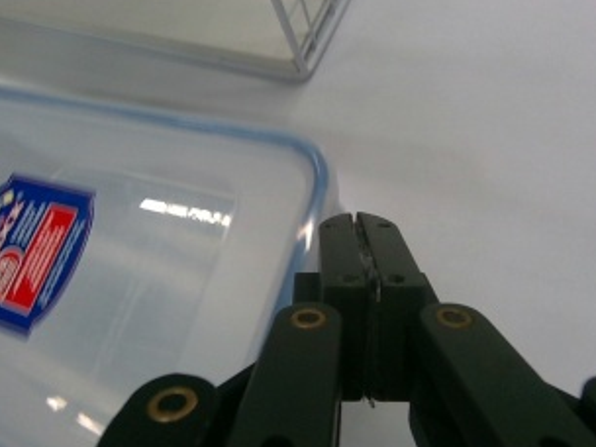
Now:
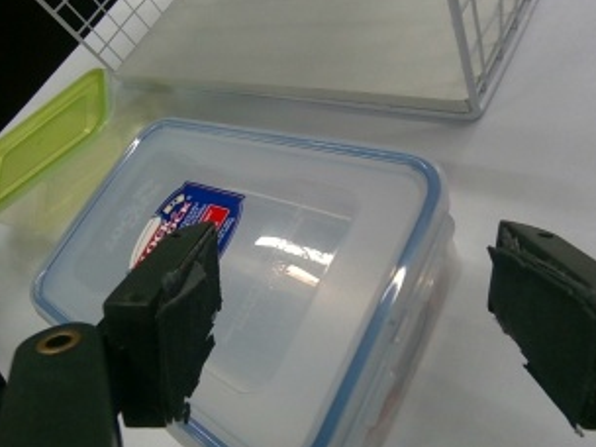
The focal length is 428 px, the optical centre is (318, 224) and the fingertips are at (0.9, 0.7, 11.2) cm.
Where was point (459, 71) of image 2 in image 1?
[280, 30]
